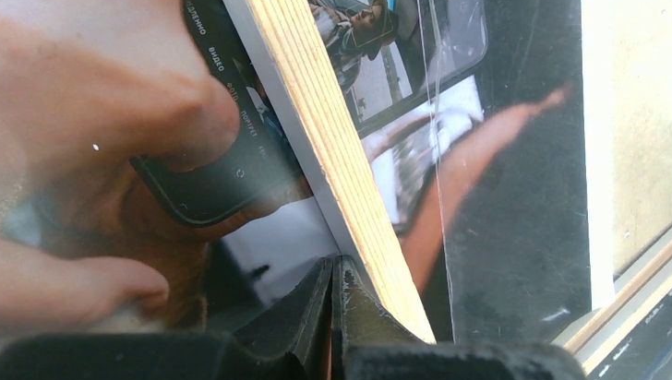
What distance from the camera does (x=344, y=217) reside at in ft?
0.464

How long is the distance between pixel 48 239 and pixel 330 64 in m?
0.096

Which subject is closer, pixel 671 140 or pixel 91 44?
pixel 91 44

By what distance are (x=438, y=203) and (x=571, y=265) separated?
11.8 cm

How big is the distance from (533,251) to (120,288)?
0.192 meters

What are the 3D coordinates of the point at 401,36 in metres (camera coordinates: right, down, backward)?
(0.023, -0.055, -0.141)

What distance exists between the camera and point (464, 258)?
18.6 cm

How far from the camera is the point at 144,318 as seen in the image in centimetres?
12.9

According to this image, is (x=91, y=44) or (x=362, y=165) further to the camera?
(x=362, y=165)

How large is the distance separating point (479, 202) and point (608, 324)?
176mm

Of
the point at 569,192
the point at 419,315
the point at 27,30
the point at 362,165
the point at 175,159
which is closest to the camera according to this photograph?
the point at 27,30

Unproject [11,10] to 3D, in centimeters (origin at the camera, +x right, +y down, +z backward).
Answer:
(-7.6, -4.2, -9.7)

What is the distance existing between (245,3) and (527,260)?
7.24 inches

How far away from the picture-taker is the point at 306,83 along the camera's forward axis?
0.124 meters

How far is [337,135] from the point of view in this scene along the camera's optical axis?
13.4cm

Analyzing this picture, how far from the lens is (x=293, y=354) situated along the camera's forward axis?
60mm

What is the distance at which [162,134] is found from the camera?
11.8cm

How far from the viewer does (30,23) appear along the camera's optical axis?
0.324 feet

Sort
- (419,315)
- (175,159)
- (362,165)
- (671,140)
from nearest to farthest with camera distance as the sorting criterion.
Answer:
(175,159) → (362,165) → (419,315) → (671,140)

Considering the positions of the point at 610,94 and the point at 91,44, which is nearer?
the point at 91,44

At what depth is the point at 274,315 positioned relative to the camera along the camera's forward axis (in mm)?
89

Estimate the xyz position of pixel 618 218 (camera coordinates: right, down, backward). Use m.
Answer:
(0.185, 0.018, -0.248)

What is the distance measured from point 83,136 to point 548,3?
0.598 feet
